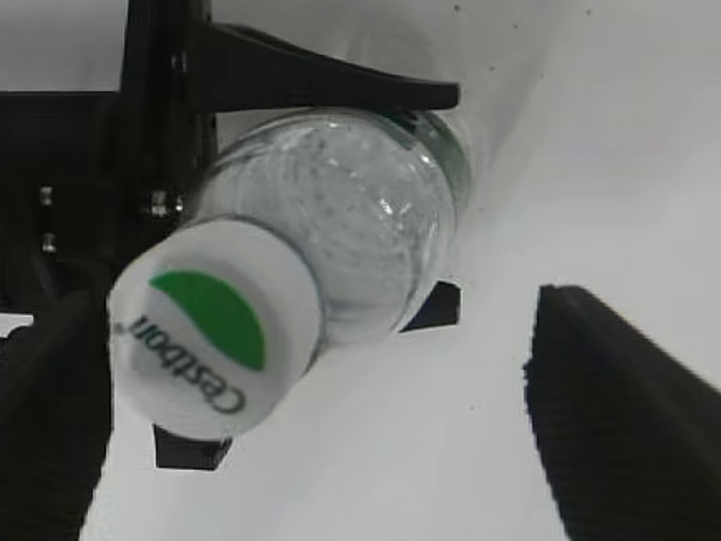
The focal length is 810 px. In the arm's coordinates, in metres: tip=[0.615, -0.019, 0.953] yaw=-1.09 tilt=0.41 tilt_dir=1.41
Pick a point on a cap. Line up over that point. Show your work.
Cap: at (211, 329)
Going straight down, the gripper lands at: (374, 287)
Error right in the picture: about -0.015 m
Error up in the picture: about 0.004 m
Picture right, in the arm's axes = (cos(yaw), sin(yaw)) = (cos(-1.09), sin(-1.09)) = (0.462, -0.887)
Picture up, in the arm's axes = (-sin(yaw), cos(yaw)) = (0.887, 0.462)
Move = error right * picture right + error up * picture up = -0.015 * (0.462, -0.887) + 0.004 * (0.887, 0.462) = (-0.003, 0.015) m
Goal = tip + move = (0.615, -0.019) + (-0.003, 0.015) = (0.612, -0.004) m
Length of the move = sqrt((-0.003)^2 + 0.015^2) = 0.015 m
Lined up before the move (within 0.02 m)? 0.015 < 0.02, so yes
